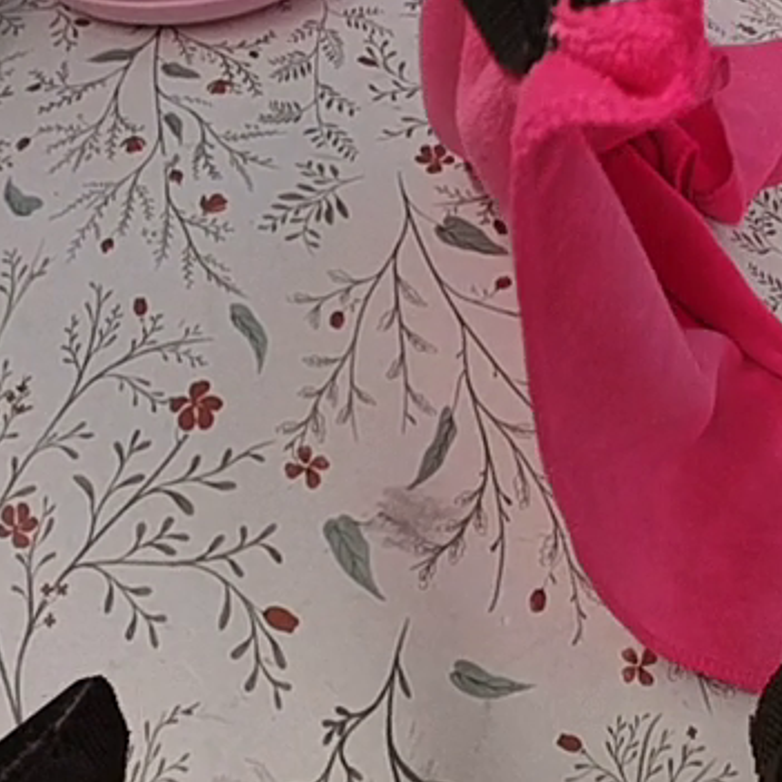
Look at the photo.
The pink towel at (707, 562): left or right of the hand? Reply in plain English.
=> Right, I think.
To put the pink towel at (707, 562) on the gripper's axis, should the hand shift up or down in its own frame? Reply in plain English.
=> It's down in the gripper's frame.
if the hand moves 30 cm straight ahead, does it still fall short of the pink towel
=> no
